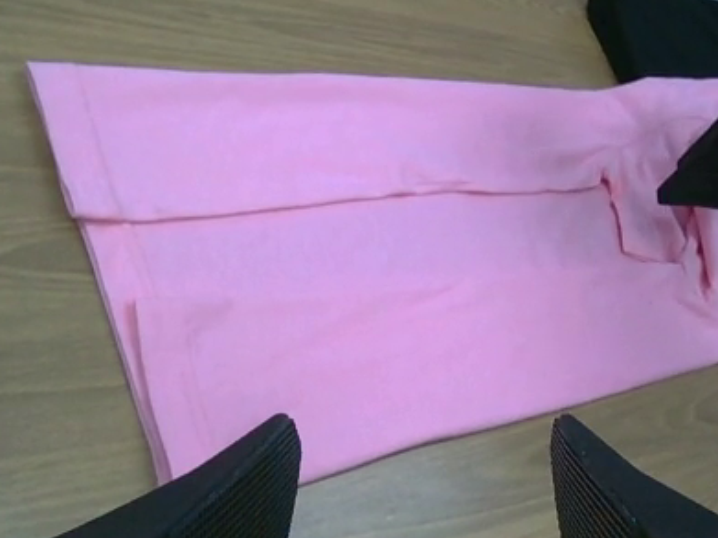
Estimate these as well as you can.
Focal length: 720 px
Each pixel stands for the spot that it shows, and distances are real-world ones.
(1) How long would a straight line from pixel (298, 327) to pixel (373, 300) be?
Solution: approximately 5.2 cm
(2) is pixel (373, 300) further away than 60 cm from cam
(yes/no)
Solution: no
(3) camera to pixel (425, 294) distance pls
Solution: approximately 43.6 cm
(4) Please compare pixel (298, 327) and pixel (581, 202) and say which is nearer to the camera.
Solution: pixel (298, 327)
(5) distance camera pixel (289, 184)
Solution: approximately 43.3 cm
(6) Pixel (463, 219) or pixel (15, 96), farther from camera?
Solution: pixel (463, 219)
